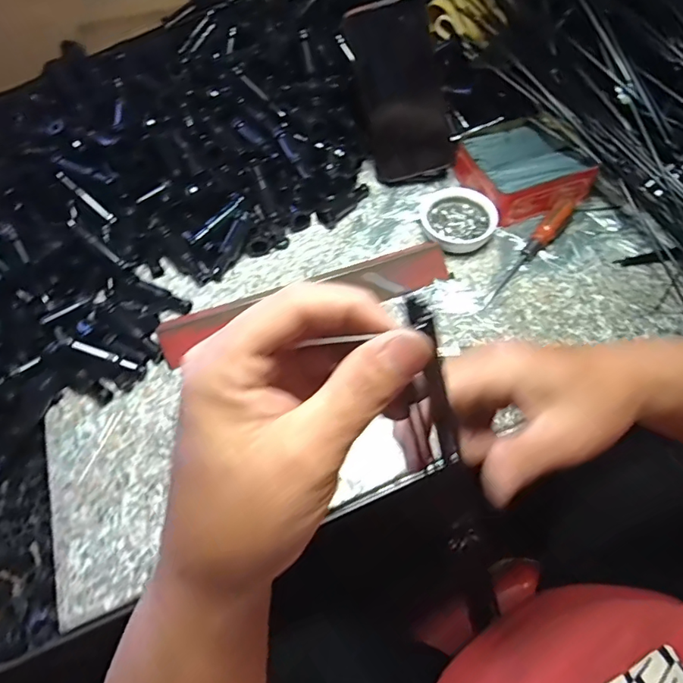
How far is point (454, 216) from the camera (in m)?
0.50
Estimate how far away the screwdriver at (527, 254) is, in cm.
49.0
